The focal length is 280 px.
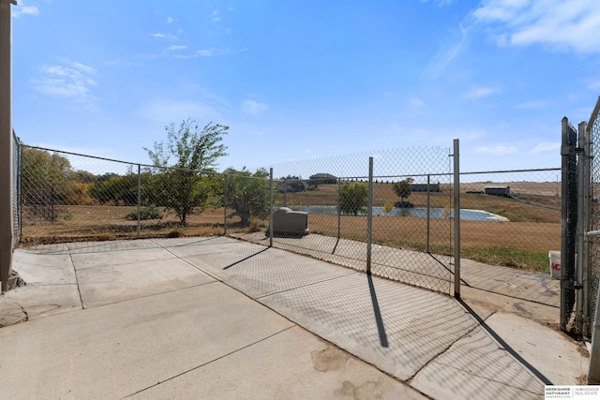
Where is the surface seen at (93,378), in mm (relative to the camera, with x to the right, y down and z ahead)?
(-1439, 1246, 1935)

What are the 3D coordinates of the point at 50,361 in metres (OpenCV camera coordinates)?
(-1.91, 1.23, 2.12)

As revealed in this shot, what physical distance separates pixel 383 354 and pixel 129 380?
1.92 meters

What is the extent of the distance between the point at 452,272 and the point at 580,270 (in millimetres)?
2404

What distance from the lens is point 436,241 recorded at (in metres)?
10.1

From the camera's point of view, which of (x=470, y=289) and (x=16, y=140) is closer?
(x=470, y=289)

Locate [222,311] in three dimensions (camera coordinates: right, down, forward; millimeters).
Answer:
(-866, 1250, 3113)

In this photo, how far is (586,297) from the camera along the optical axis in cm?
264

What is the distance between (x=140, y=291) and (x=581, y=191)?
16.5ft

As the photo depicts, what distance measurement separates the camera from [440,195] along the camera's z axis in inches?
215

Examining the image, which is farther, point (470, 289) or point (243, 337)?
point (470, 289)

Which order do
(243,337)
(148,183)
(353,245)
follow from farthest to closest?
(148,183), (353,245), (243,337)

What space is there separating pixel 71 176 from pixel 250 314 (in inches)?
403

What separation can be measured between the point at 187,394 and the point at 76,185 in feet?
38.1

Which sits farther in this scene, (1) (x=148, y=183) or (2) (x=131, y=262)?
(1) (x=148, y=183)

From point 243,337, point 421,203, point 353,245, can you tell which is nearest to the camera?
point 243,337

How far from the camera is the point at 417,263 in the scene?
5.69 metres

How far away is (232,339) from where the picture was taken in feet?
8.23

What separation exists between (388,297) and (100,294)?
3.69 meters

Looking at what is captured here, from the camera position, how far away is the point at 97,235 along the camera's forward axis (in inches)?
287

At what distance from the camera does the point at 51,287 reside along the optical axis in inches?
143

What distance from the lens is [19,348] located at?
2.26 metres

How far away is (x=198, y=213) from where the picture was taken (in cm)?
1182
